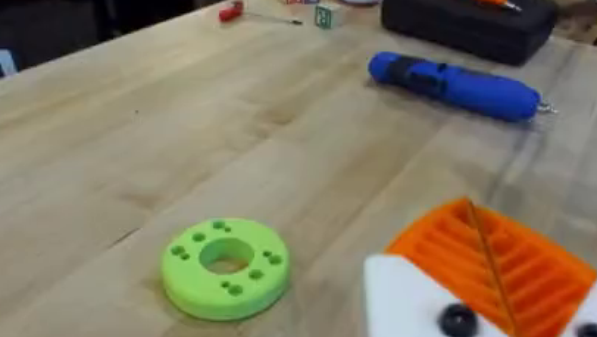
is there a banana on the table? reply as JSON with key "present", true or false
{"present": false}
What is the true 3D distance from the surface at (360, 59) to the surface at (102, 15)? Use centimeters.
About 241.8 centimetres.
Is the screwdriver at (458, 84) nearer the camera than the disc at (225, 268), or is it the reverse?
The disc.
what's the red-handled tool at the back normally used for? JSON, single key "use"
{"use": "turning screws"}
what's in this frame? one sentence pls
A wooden tabletop with a lime green ring-shaped part with holes in it, a blue power screwdriver, a black case, a red-handled screwdriver and a letter block, with an orange and white gripper finger at the lower right.
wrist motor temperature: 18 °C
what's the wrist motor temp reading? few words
18 °C
